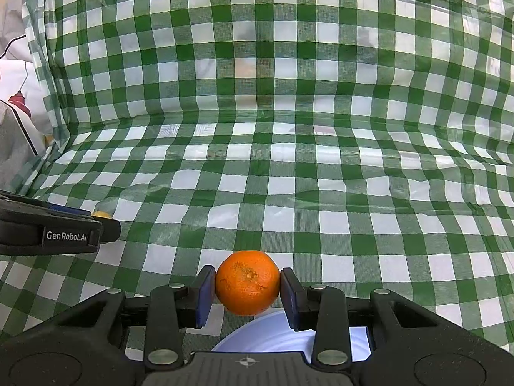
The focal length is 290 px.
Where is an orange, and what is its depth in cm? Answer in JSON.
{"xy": [247, 285], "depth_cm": 13.0}
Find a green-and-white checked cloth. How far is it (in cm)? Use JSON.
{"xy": [350, 114], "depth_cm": 42.2}
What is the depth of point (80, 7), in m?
0.332
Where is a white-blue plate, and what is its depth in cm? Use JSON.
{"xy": [268, 332], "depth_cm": 21.4}
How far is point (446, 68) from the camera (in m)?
0.334
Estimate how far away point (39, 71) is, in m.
0.358
